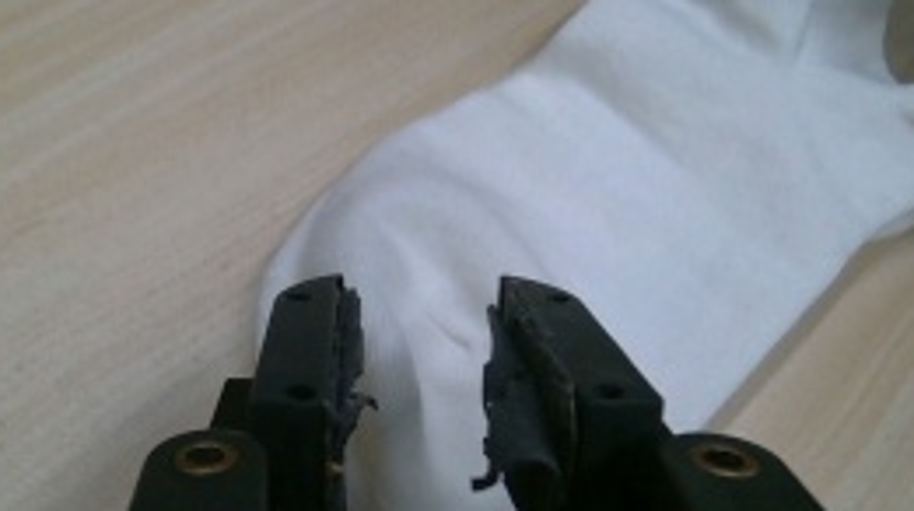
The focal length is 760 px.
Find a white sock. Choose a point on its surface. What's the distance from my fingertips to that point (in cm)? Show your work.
Where the fingertips would meet: at (422, 355), depth ≈ 11.4 cm
White sock: at (674, 173), depth ≈ 15.2 cm
Ahead = object depth - fingertip depth = 15.2 - 11.4 = 3.8 cm
Right of the fingertips ≈ 5.4 cm
Down from the fingertips ≈ -3.4 cm
Straight-line distance = sqrt(ahead^2 + right^2 + down^2) = sqrt(3.8^2 + 5.4^2 + (-3.4)^2) = 7.4 cm
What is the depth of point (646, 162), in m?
0.15
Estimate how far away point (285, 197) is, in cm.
15.4
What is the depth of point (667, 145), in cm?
15.5
